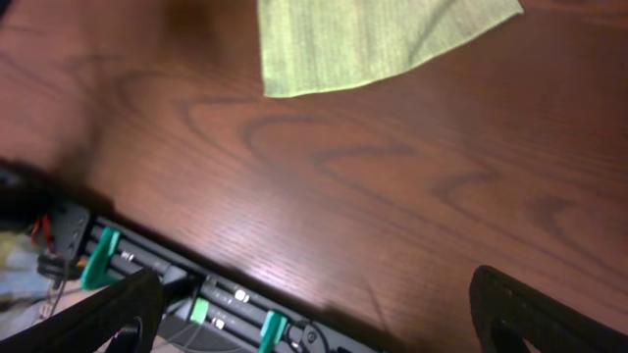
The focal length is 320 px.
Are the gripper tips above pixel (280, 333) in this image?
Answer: Yes
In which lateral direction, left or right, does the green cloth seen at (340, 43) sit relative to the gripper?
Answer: Right
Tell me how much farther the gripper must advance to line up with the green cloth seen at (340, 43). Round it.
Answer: 0.33 m
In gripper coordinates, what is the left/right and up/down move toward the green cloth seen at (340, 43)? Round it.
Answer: 0.03 m to the right and 0.06 m up
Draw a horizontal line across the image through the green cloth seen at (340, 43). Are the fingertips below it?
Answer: Yes
